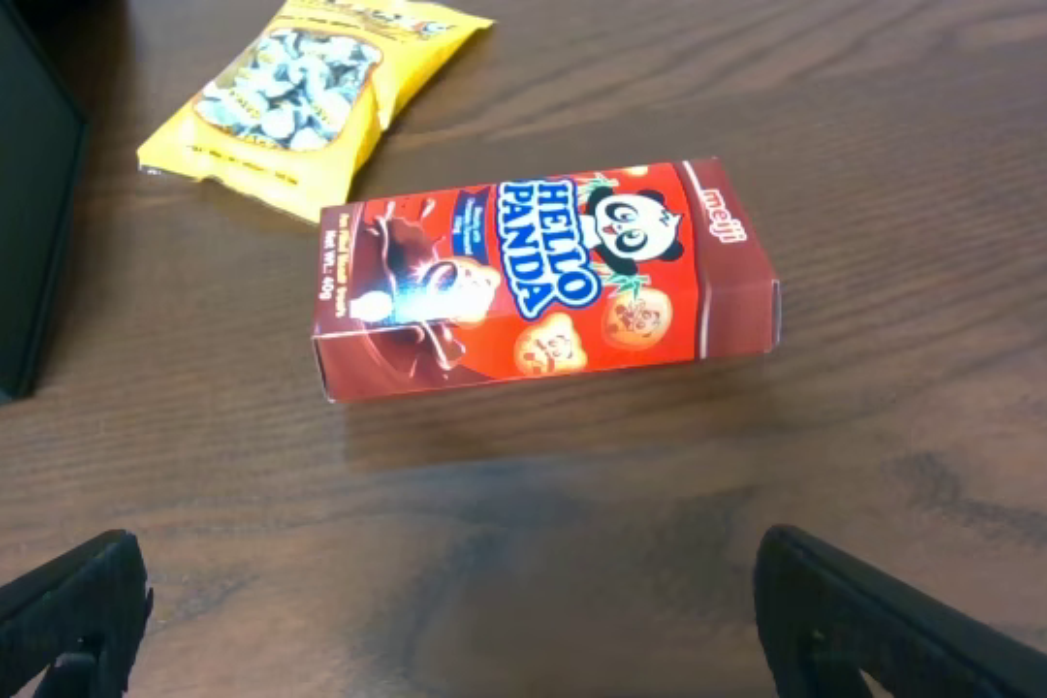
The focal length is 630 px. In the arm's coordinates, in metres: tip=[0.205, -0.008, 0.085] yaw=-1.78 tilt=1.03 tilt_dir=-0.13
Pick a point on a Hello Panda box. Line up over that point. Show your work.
Hello Panda box: at (582, 272)
Where the gripper would land: (485, 666)
Gap right in the image ≈ 0.035 m
Gap up in the image ≈ 0.103 m
Image right, in the arm's axes = (cos(yaw), sin(yaw)) = (cos(-1.78), sin(-1.78)) = (-0.208, -0.978)
Image up, in the arm's axes = (-sin(yaw), cos(yaw)) = (0.978, -0.208)
Move = gap right × image right + gap up × image up = 0.035 × (-0.208, -0.978) + 0.103 × (0.978, -0.208) = (0.093, -0.056) m
Goal = tip + move = (0.205, -0.008) + (0.093, -0.056) = (0.298, -0.064) m
Length of the move = √(0.093² + (-0.056)²) = 0.109 m
Lined up before the move (within 0.02 m)? 0.109 ≥ 0.02, so no
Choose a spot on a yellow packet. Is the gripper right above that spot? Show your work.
Yellow packet: at (276, 132)
Where the gripper would land: (485, 666)
Gap right in the image ≈ -0.084 m
Gap up in the image ≈ 0.210 m
Image right, in the arm's axes = (cos(yaw), sin(yaw)) = (cos(-1.78), sin(-1.78)) = (-0.208, -0.978)
Image up, in the arm's axes = (-sin(yaw), cos(yaw)) = (0.978, -0.208)
Move = gap right × image right + gap up × image up = -0.084 × (-0.208, -0.978) + 0.210 × (0.978, -0.208) = (0.223, 0.038) m
Goal = tip + move = (0.205, -0.008) + (0.223, 0.038) = (0.428, 0.030) m
Length of the move = √(0.223² + 0.038²) = 0.226 m
Lined up (within 0.02 m)? 0.226 ≥ 0.02, so no
